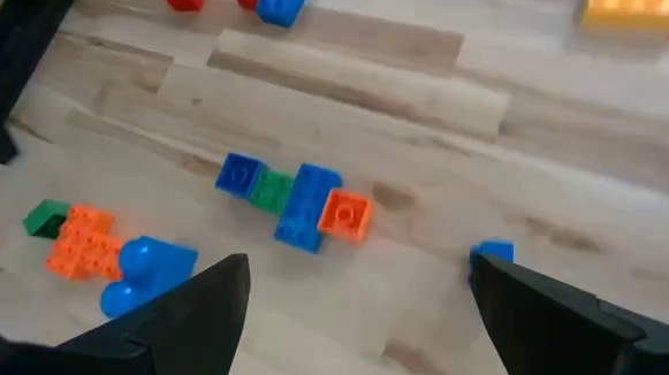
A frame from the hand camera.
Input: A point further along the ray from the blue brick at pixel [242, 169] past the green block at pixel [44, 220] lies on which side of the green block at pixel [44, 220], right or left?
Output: left
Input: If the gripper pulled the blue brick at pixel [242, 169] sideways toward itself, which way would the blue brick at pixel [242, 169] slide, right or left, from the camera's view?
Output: right
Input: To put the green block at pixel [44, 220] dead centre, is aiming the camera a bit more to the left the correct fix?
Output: yes
